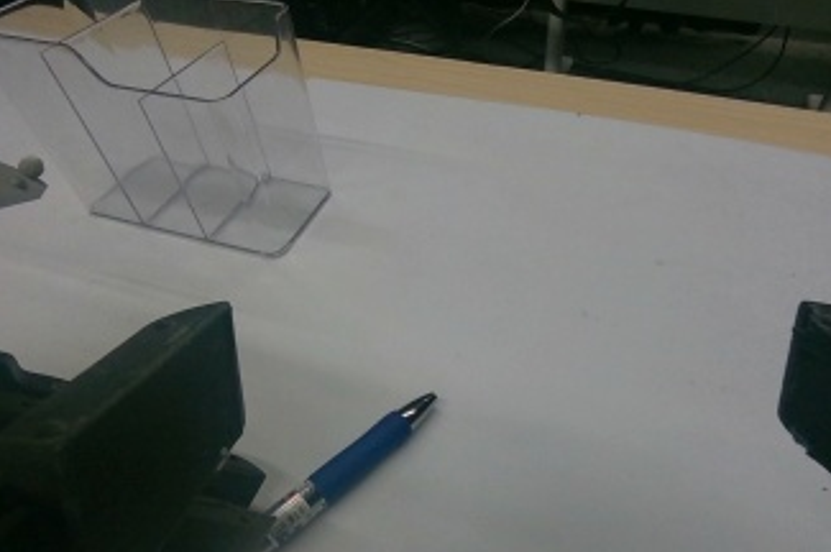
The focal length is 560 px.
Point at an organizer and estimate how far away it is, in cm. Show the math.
Pixel: (90, 77)
Edges: (14, 101), (316, 133)
Apparent span = √((316 − 14)² + (133 − 101)²) = 304 px
Actual span ≈ 13.4 cm
Depth = focal length × actual span ÷ apparent span = 560 × 13.4 ÷ 304 = 24.7 cm
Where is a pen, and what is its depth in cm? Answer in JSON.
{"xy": [356, 458], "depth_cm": 19.2}
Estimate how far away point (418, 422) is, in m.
0.21
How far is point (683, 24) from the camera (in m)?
1.71
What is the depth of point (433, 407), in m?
0.22
